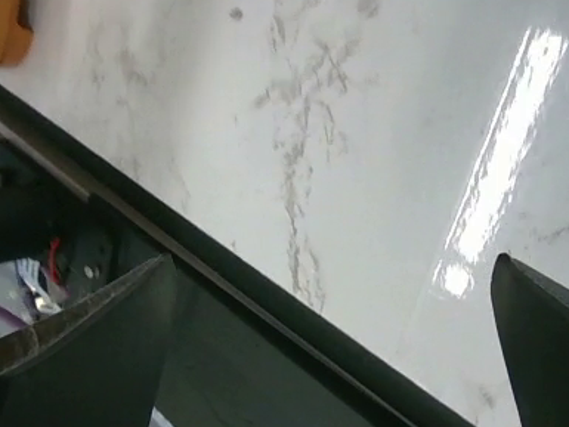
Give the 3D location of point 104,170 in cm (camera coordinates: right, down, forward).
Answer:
(-13.9, -3.4, 46.1)

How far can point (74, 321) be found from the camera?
10.7 cm

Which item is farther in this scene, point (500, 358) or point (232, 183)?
point (232, 183)

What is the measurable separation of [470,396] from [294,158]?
15.5 cm

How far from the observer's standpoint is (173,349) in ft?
1.39

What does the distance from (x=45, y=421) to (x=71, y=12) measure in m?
0.43

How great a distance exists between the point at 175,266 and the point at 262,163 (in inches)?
4.42

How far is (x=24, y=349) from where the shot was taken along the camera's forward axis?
0.09 meters

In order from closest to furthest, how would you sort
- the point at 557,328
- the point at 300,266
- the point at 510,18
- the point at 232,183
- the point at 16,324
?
the point at 557,328 → the point at 510,18 → the point at 300,266 → the point at 232,183 → the point at 16,324

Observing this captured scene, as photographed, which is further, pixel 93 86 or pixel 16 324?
pixel 16 324

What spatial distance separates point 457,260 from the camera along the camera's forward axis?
26.8 cm

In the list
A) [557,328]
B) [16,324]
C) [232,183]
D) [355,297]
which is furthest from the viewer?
[16,324]

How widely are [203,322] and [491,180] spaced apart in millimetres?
225

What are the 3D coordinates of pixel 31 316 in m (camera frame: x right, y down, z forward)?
(-0.229, 0.094, 0.551)

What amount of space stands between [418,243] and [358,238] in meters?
0.04

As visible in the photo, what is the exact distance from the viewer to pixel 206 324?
0.40 m

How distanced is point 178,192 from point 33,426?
32.0 cm

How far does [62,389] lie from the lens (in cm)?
9.3

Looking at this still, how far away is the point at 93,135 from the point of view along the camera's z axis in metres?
0.46

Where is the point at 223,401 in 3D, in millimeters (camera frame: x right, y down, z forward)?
(-39, 124, 393)

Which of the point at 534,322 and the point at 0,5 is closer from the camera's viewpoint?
the point at 534,322

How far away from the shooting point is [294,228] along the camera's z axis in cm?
33.4

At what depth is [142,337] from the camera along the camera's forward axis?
0.13 m
